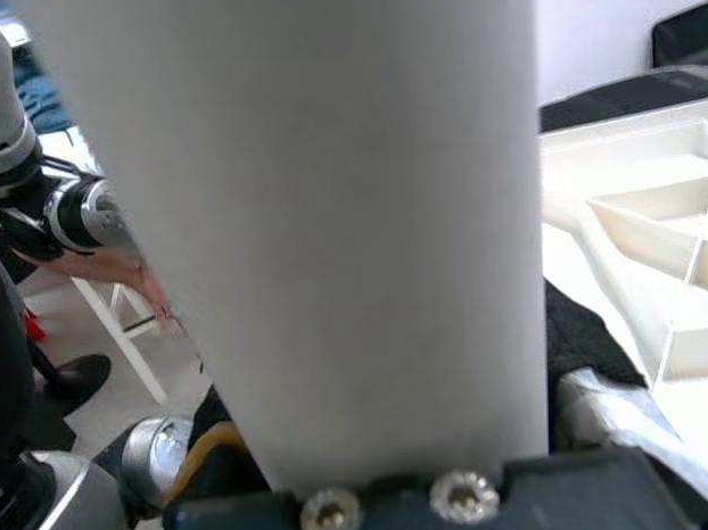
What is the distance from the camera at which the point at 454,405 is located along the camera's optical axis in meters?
0.062

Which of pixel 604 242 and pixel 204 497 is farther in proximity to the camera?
pixel 604 242

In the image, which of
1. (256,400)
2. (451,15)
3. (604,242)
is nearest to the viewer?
(451,15)

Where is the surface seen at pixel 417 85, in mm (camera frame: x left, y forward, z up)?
(-6, 43, 17)

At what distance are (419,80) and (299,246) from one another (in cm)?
2.0

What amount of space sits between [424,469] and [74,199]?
362mm

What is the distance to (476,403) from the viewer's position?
2.47 inches

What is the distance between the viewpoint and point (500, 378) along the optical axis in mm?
63

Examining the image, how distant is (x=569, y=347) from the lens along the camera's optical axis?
71 millimetres

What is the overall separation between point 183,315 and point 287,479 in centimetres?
3.0

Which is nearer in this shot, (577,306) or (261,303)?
(261,303)

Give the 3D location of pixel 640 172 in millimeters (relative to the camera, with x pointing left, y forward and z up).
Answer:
(-275, 443, 89)

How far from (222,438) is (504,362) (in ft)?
0.148

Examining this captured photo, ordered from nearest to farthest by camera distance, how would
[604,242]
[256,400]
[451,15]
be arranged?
[451,15] < [256,400] < [604,242]

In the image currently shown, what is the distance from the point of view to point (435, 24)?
41 mm

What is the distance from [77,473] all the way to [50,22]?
1.231 feet

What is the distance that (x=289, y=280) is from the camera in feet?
0.167

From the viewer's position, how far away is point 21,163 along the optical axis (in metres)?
0.336

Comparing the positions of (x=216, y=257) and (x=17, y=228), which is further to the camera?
(x=17, y=228)

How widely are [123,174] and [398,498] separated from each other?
0.052m

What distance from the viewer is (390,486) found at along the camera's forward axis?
66mm

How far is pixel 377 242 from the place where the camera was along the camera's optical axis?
0.161ft

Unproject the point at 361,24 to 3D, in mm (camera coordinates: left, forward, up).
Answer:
(-1, 40, 21)
